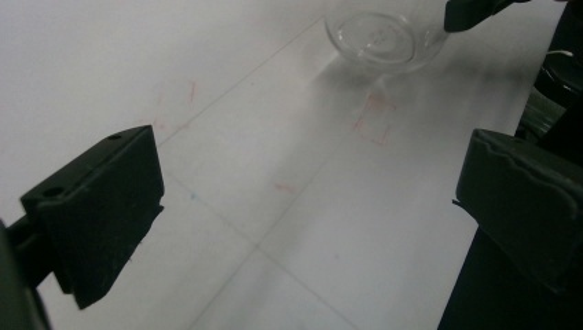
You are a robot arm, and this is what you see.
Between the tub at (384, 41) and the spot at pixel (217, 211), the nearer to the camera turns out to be the spot at pixel (217, 211).
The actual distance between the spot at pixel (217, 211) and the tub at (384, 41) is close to 21.8 cm.
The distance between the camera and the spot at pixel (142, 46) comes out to 23.6 cm.
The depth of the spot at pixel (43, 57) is 21.9 cm.
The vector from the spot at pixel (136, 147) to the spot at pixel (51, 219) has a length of 2.6 cm.
